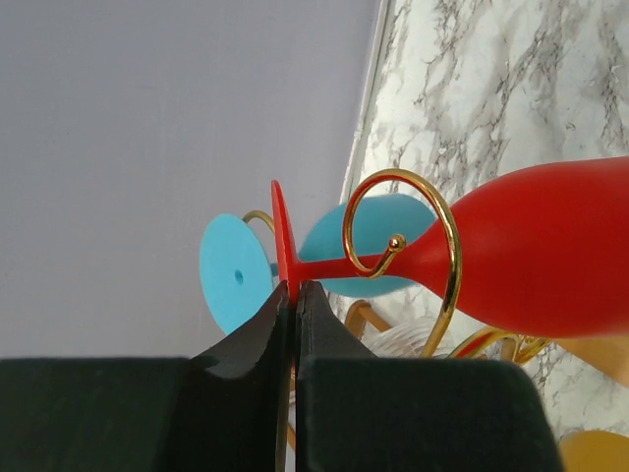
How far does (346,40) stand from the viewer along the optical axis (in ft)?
1.883

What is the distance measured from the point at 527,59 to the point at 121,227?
1.702 feet

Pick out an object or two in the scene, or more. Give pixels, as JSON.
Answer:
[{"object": "red wine glass", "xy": [550, 246]}]

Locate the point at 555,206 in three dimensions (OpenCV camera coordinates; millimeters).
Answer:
(89, -13, 144)

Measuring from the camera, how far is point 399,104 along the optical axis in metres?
0.556

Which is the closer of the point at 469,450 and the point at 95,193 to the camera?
the point at 469,450

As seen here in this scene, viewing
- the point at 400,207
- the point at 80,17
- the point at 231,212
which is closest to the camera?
the point at 400,207

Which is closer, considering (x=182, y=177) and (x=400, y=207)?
(x=400, y=207)

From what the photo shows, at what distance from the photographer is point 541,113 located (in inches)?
15.83

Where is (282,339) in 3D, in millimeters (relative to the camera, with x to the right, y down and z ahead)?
(-8, 23, 89)

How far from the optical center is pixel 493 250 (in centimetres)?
14.6

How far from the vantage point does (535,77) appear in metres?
0.404

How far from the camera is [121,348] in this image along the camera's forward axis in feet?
1.845

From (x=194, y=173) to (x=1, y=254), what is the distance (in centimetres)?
23.7

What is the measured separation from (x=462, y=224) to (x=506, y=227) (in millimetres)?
17

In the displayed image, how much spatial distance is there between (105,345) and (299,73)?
1.571 feet

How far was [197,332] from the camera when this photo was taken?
0.628 meters

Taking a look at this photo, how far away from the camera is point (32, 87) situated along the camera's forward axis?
39.3 cm
